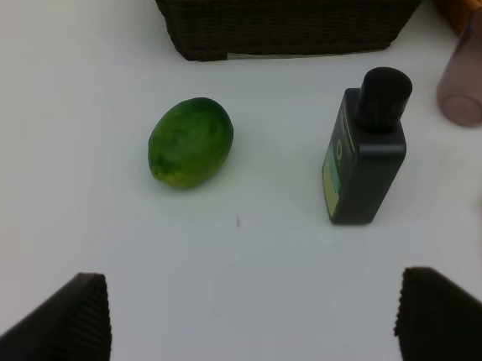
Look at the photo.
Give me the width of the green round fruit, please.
6.2 cm

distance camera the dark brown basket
47.2 cm

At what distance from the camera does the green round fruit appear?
39.2 cm

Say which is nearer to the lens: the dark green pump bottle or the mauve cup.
the dark green pump bottle

